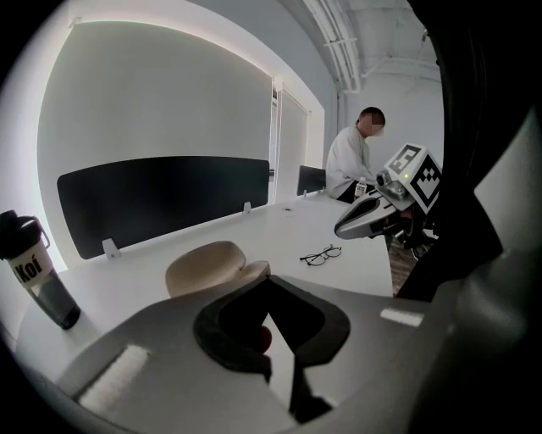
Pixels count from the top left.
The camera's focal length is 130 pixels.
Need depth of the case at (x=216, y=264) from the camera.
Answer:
24 centimetres
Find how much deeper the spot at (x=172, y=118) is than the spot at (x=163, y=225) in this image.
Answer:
5 centimetres
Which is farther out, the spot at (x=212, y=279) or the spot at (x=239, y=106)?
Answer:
the spot at (x=239, y=106)
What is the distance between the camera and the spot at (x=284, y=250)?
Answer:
35 centimetres
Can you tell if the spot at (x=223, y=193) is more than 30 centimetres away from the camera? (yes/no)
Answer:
yes
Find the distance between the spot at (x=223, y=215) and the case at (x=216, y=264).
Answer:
32 centimetres
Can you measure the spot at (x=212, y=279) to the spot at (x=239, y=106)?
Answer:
91 centimetres
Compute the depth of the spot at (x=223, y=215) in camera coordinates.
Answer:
52 centimetres
